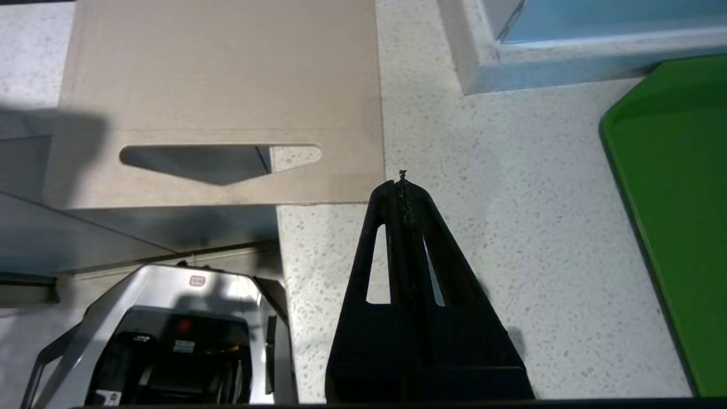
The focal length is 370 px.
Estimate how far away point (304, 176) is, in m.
0.283
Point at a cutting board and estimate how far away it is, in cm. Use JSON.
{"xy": [193, 71], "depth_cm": 29.5}
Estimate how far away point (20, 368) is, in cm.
99.1
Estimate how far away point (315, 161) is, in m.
0.286
